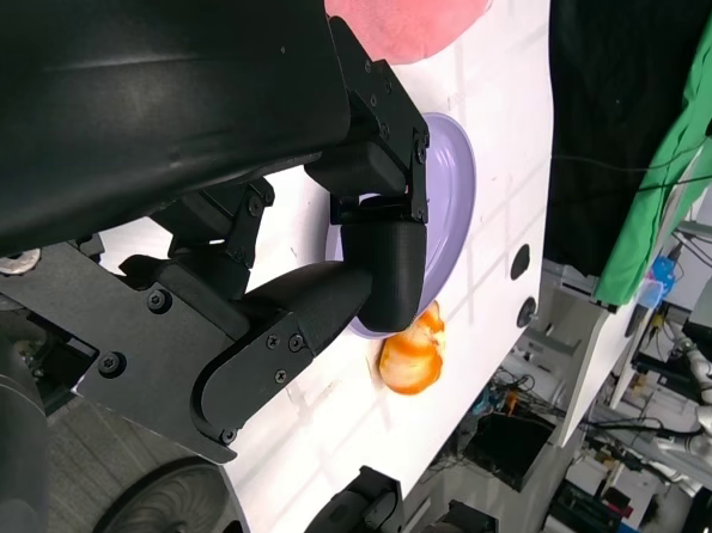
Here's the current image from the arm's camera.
Q: Give me the depth of point <361, 361>. Give it in inches.
A: Estimated at 18.6 inches.
Q: Would you say point <685, 221> lies more than 30 inches from where the camera is? Yes or no?
A: yes
Q: how far past point <40, 34> is point <275, 314>, depth-wise
Give it in inches.
A: It's 1.9 inches deeper.
Q: I'd like the distance from the camera to point <591, 129>. Give it in inches.
A: The camera is 33.3 inches from point <591, 129>.
Q: What is the depth value of point <238, 406> (inches)?
A: It's about 3.7 inches away.
Q: Work out how far point <685, 221> is from point <361, 361>. Give it in inches.
A: Around 60.0 inches, point to point.
Q: Compute the depth of point <165, 372> in camera coordinates. Give it in inches.
A: I'd estimate 3.2 inches.
